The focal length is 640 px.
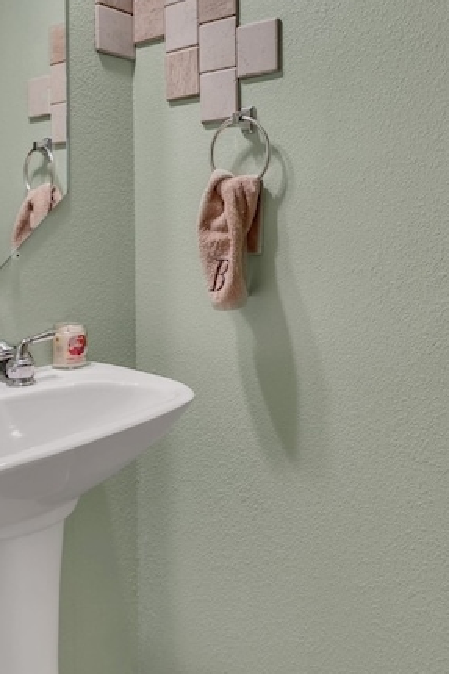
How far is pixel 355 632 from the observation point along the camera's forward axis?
1264mm

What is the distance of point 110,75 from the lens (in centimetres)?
140

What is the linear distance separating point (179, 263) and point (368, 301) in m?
0.48

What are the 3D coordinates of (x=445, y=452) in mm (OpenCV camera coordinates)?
(373, 184, 1090)

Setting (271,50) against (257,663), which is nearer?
(271,50)

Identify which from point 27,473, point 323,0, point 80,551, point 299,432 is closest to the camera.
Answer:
point 27,473

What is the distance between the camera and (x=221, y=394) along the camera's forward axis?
140 cm

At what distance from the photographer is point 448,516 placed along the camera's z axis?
110 cm

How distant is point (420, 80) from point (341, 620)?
0.99 metres

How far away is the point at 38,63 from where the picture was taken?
1.29 m

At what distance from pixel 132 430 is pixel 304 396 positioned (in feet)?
1.26

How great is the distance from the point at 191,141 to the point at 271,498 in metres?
0.76

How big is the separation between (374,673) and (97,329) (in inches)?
34.2

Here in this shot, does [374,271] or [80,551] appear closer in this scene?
[374,271]

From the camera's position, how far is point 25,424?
123 centimetres

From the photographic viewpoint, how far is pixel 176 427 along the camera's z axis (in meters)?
1.50

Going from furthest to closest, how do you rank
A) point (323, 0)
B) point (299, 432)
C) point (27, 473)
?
1. point (299, 432)
2. point (323, 0)
3. point (27, 473)

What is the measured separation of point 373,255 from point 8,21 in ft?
2.86

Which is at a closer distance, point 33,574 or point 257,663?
point 33,574

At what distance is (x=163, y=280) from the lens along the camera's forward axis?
1473mm

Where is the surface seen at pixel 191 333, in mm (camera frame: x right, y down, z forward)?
(-68, -19, 1434)

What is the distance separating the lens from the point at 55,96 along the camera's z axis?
1.31m

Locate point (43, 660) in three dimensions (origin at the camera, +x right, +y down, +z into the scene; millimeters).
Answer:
(-287, 507, 1163)
